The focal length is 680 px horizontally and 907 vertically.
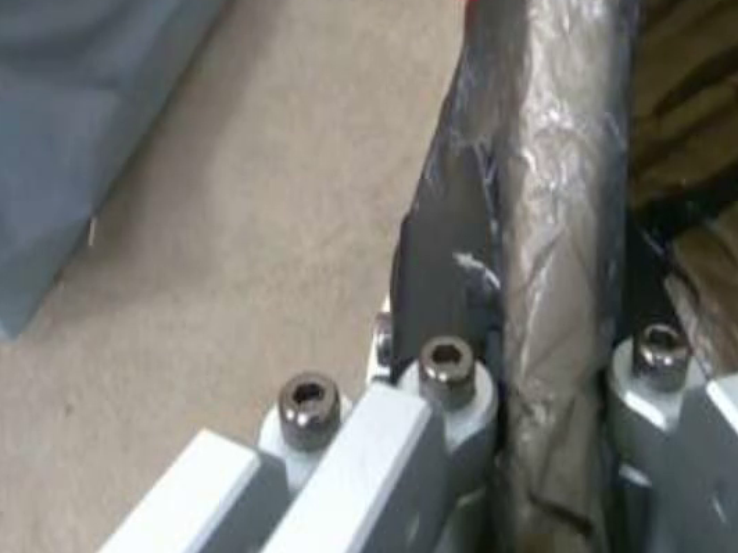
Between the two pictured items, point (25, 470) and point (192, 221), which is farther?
point (192, 221)

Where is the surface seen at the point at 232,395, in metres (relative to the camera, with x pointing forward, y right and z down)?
(0.566, -0.108, 0.071)

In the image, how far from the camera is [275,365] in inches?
22.62

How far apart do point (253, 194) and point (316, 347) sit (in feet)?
0.477

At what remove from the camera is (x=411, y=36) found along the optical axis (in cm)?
72.7

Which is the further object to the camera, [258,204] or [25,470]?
[258,204]

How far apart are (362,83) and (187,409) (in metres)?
0.302

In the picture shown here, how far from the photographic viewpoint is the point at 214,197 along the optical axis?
0.657m

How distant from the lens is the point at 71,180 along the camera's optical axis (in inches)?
18.79

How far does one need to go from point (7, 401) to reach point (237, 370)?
0.189m

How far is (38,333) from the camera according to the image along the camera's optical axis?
2.001ft

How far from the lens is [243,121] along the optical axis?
69.6 centimetres

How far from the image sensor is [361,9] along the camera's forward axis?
75.4cm

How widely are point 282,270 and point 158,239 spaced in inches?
4.82

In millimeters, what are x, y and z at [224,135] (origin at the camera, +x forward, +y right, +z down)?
(690, -144, -107)

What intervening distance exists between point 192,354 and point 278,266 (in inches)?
3.59

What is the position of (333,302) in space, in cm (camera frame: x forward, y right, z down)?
(59.3, -2.8, 1.6)

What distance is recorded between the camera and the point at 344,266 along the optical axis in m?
0.607

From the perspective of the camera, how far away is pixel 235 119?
27.52 inches

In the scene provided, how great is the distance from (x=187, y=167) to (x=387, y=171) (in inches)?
7.77
